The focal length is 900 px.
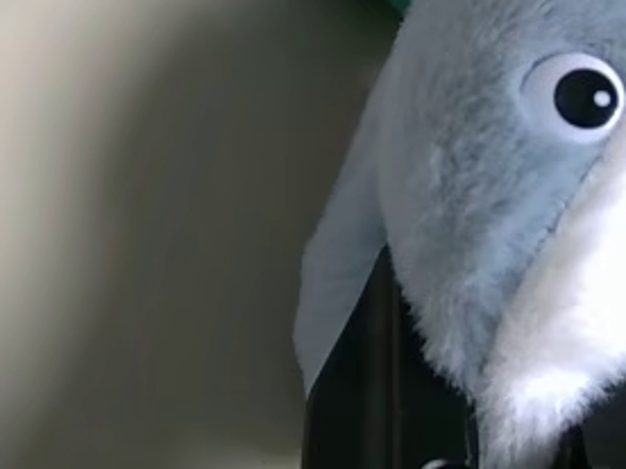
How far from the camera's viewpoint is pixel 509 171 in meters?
0.089

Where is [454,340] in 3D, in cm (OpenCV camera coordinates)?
(1.5, 1.1, 9.2)

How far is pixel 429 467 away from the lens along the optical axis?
0.082 meters

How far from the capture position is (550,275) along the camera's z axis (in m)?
0.087

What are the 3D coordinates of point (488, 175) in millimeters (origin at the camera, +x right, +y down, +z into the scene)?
(18, -6, 90)

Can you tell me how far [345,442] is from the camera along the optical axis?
0.084 metres

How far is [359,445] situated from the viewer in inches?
3.27

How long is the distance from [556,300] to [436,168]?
1.9 cm

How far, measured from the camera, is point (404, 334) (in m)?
0.096

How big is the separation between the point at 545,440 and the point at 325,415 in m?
0.023

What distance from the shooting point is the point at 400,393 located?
0.089 meters

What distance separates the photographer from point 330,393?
89mm

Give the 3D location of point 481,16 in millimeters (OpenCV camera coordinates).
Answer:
(18, -23, 93)

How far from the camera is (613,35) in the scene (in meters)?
0.088
